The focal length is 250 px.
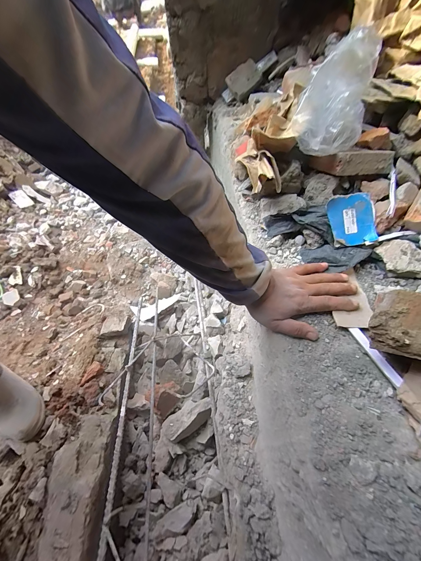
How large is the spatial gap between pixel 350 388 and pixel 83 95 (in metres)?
0.394

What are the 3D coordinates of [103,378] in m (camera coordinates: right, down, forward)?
(-0.341, 0.312, 0.806)

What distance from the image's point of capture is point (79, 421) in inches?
27.07

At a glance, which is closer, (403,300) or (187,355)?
(403,300)

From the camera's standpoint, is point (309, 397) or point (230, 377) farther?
point (230, 377)

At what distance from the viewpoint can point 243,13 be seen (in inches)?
27.54

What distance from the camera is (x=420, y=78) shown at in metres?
0.429

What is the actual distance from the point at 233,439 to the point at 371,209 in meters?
0.516

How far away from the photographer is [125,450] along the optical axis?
780mm

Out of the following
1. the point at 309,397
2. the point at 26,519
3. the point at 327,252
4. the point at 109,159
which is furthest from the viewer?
the point at 26,519

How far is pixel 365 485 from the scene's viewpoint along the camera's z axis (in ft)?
0.876

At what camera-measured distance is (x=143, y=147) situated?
0.187 meters

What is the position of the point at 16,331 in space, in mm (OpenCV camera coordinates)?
(-820, 214, 1065)

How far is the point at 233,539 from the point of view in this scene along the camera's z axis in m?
0.461

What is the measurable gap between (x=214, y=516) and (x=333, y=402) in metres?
0.594

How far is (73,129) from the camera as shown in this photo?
5.93 inches

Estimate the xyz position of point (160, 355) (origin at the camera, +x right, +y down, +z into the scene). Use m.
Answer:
(-0.171, 0.256, 0.859)

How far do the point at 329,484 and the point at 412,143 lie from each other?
0.568 metres

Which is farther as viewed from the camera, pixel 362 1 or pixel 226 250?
pixel 362 1

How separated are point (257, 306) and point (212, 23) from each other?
30.90 inches

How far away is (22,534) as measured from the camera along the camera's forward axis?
536 mm

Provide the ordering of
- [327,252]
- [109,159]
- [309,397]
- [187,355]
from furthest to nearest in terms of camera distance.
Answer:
[187,355] → [327,252] → [309,397] → [109,159]

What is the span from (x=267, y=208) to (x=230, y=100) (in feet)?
1.686
